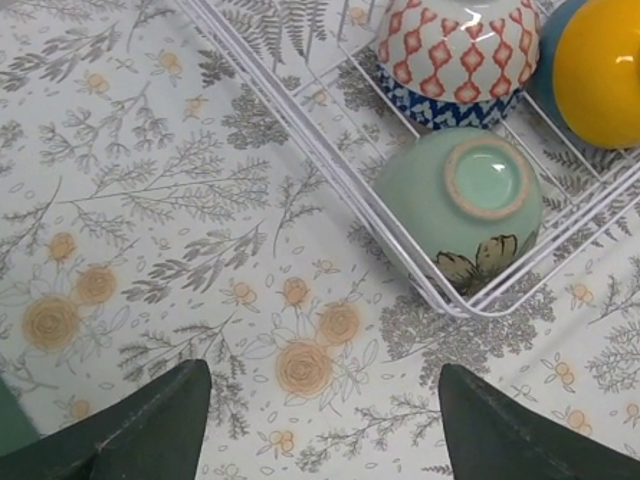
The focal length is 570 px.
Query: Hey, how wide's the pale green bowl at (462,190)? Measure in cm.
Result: approximately 8.2 centimeters
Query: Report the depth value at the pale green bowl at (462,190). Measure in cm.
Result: approximately 33.8 centimeters
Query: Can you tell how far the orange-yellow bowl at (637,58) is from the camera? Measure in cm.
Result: approximately 35.0 centimeters
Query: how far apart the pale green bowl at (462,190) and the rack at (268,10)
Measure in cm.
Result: approximately 23.9 centimeters
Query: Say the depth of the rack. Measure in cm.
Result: approximately 45.0 centimeters
